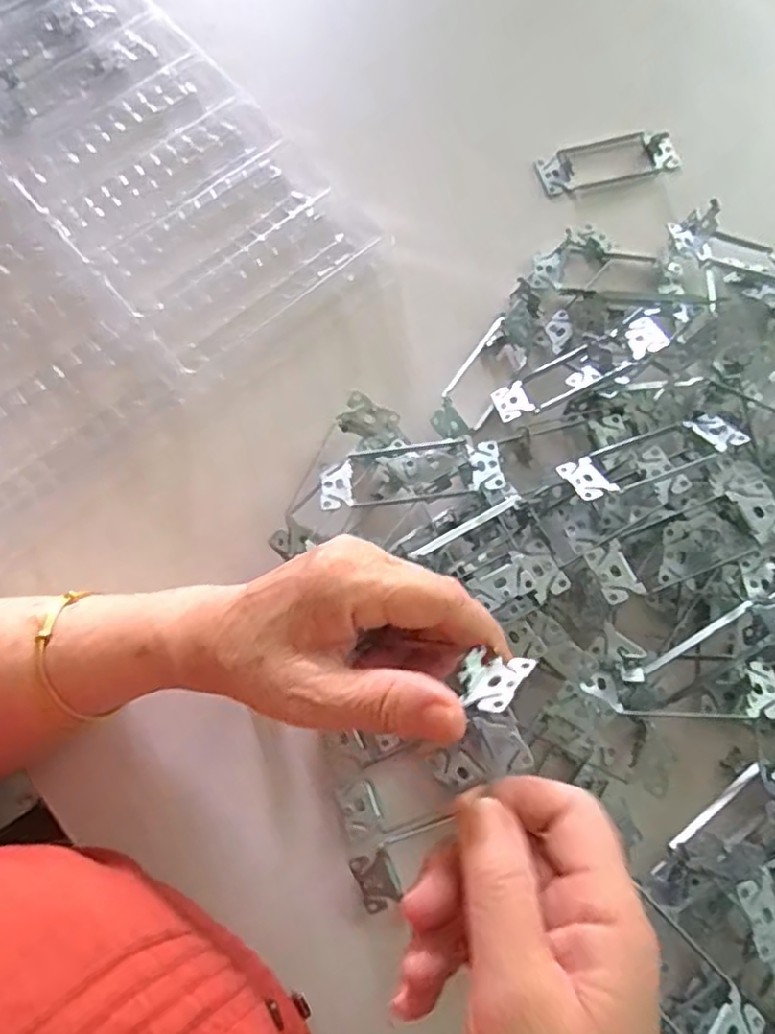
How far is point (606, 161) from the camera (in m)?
0.477
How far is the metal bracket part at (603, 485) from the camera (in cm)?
38.6
